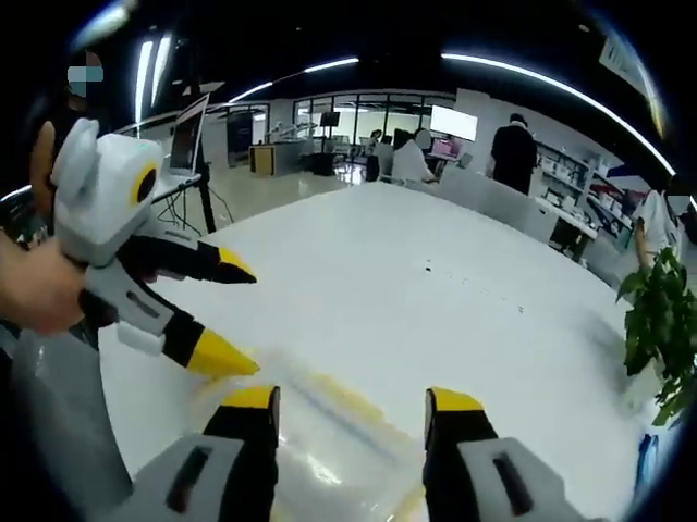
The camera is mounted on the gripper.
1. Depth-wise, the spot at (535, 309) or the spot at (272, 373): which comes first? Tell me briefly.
The spot at (272, 373), it seems.
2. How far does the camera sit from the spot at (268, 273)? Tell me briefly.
Roughly 401 millimetres.
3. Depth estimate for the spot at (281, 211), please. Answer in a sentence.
I'd estimate 660 millimetres.
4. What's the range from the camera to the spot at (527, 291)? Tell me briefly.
411 millimetres.
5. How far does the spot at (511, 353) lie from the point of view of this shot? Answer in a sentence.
It's 276 millimetres away.
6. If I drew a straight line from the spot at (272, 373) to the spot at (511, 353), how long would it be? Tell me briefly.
Estimated: 342 millimetres.
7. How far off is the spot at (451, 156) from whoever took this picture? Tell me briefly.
Approximately 2419 millimetres.
